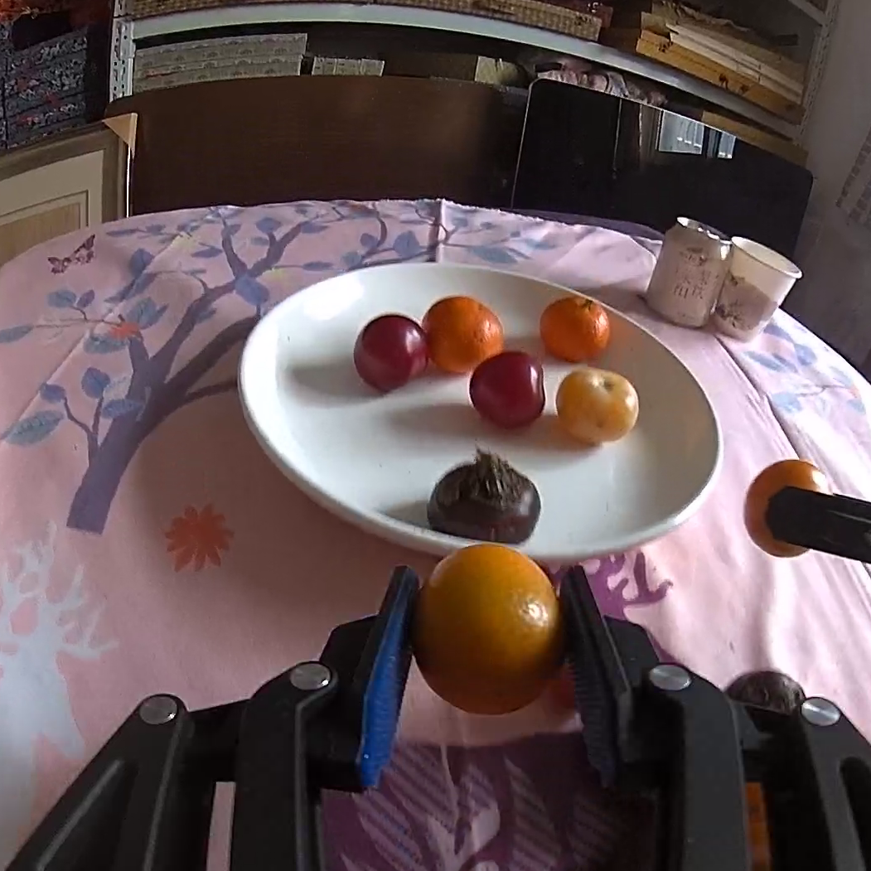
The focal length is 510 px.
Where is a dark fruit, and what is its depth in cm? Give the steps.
Location: (487, 499)
Endpoints: (437, 483), (538, 516)
Size in pixels = √((538 - 437)² + (516 - 483)²) = 106 px
Physical size ≈ 4.1 cm
Depth = focal length · physical size / size in pixels = 510 · 4.1 / 106 = 19.7 cm
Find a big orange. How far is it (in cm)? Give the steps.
Location: (575, 323)
Endpoints: (539, 329), (609, 329)
Size in pixels = 609 - 539 = 70 px
Physical size ≈ 4.5 cm
Depth = focal length · physical size / size in pixels = 510 · 4.5 / 70 = 32.8 cm
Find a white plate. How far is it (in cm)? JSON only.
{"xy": [363, 451], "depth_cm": 23.6}
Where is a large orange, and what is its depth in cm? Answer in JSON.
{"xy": [487, 634], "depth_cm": 9.7}
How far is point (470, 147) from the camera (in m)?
1.000
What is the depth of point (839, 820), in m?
0.041
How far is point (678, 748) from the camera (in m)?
0.061
